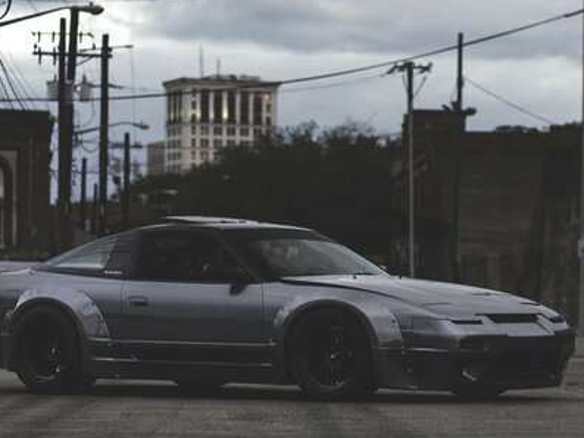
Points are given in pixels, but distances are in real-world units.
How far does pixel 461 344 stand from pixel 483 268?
167 ft

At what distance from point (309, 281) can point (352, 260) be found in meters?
0.93

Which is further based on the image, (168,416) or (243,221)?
(243,221)

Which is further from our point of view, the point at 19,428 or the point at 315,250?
the point at 315,250

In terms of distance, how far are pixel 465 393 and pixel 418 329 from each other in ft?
2.30

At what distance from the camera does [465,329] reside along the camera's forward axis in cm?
1162

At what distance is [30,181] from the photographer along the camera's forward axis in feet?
254

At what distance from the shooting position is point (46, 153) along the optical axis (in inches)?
3102

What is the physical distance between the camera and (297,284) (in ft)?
40.2

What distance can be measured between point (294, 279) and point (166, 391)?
1.86 m

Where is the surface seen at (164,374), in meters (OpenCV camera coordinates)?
(-0.97, 1.18, 12.70)

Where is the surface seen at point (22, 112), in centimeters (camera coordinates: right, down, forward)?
(-1259, -499, 7823)

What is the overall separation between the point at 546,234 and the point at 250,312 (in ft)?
143

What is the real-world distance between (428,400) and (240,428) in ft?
8.72

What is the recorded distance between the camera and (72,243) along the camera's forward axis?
58396 millimetres

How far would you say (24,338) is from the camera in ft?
43.7

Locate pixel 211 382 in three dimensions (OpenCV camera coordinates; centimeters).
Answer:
(-65, 131, 1340)

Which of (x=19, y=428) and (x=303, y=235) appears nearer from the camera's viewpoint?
(x=19, y=428)

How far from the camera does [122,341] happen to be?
12897 mm

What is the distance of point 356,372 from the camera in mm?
11810

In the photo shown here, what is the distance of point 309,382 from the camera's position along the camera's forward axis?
11953 millimetres
